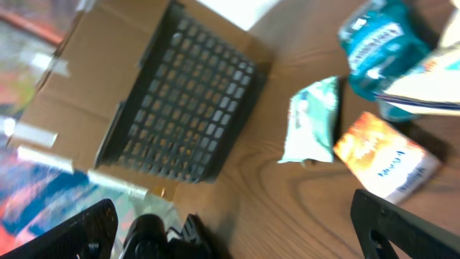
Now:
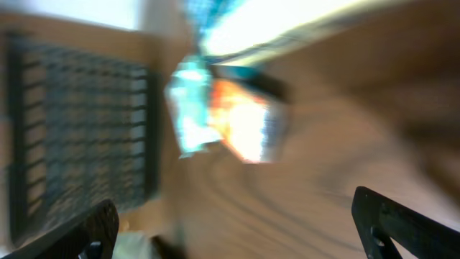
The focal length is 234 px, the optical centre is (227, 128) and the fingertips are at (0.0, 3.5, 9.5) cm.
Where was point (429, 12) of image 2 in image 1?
out of view
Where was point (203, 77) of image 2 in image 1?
[333, 101]
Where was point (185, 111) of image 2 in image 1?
[301, 123]
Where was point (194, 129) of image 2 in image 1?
[303, 142]
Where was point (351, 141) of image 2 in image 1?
out of view
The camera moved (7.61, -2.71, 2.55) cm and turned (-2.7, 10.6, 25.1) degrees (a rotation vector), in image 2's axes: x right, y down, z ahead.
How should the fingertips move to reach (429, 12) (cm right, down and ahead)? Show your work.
In image 1: out of view, so can't triangulate
Depth by eye ≈ 9.5 cm
Right of the camera = (x - centre x) · depth / focal length = (429 - 227) · 9.5 / 234 = 8.2 cm
Down from the camera = (y - centre y) · depth / focal length = (12 - 128) · 9.5 / 234 = -4.7 cm
Offset = (right, down, depth) - fingertips = (8.2, -4.7, 9.5) - (0.0, 3.5, 9.5) = (8.2, -8.2, 0.0) cm
Between the fingers? no
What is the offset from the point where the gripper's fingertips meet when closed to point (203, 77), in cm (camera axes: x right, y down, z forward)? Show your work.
In image 1: (333, 101)
Lens distortion: small
With the camera's turn undone = (333, 101) rotated by (2.7, -10.6, -25.1) degrees = (264, 60)
Disparity in x = 264 - 203 = 61 px
Pixels from centre = 264 - 227 = 37 px
Depth = (focal length · move right - pixels from centre · move ahead) / disparity = (234 · 7.61 - 37 · 2.55) / 61 = (1780.74 - 94.35) / 61 = 1686.39 / 61 = 27.6 cm
Right of the camera = (x - centre x) · depth / focal length = (203 - 227) · 27.6 / 234 = -2.8 cm
Down from the camera = (y - centre y) · depth / focal length = (77 - 128) · 27.6 / 234 = -6.0 cm
Offset = (right, down, depth) - fingertips = (-2.8, -6.0, 27.6) - (0.0, 3.5, 9.5) = (-2.8, -9.5, 18.1) cm
Between the fingers? no
